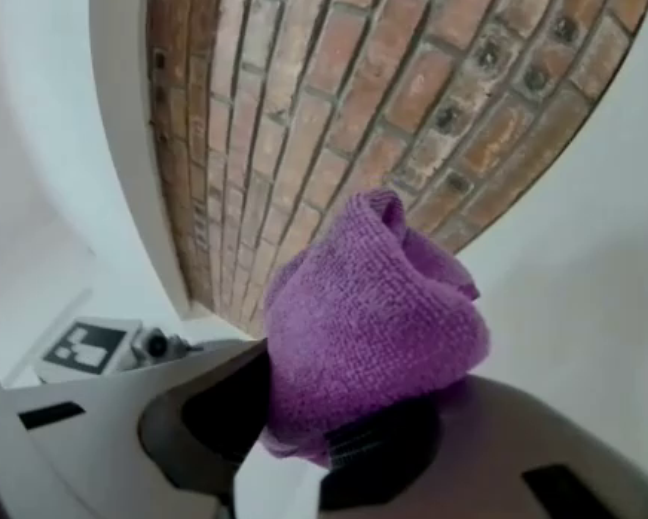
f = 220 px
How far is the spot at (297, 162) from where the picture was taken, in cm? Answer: 36.0 cm
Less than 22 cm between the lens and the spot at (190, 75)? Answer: no
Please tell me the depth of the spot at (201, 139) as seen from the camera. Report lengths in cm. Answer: 38.5 cm
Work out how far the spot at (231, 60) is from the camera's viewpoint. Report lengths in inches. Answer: 10.0 in
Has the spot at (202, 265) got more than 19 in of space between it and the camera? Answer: yes
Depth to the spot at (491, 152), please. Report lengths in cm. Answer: 24.7 cm
